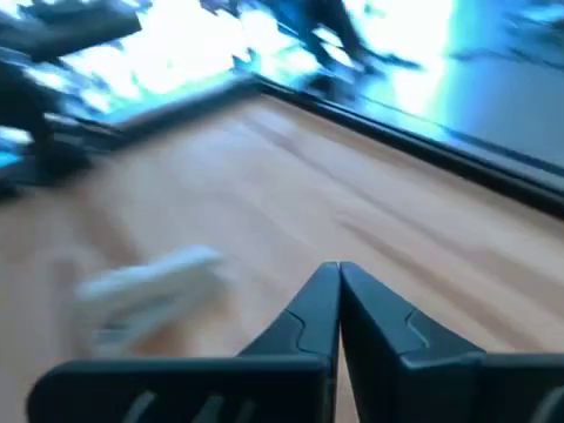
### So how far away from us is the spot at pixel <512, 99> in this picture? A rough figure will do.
Estimated at 224cm.

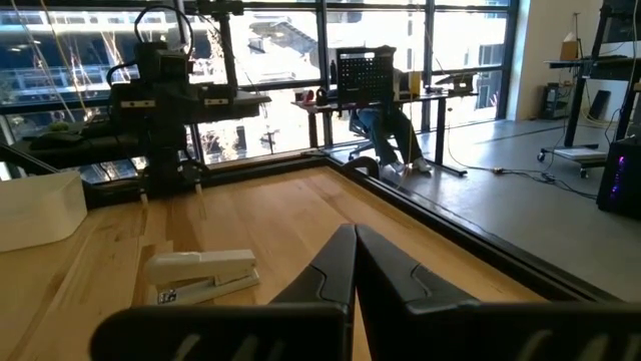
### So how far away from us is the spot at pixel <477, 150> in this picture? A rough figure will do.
Estimated at 375cm.

